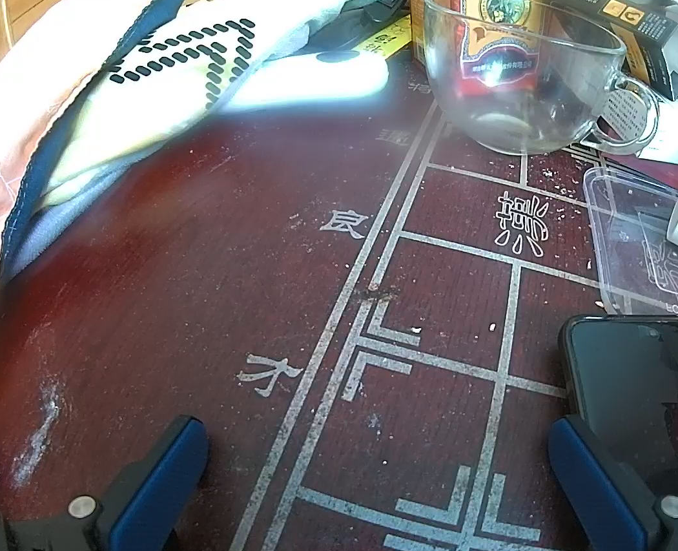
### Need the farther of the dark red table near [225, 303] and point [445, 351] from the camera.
The dark red table near [225, 303] sits farther back.

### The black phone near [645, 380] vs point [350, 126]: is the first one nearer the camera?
Yes.

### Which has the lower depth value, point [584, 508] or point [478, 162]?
I'd say point [584, 508].

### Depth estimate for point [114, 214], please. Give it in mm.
The depth is 194mm.

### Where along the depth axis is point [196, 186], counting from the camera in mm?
Looks like 200mm.

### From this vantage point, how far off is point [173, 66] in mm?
Close to 195mm.

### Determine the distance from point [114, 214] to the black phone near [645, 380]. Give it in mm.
I get 254mm.

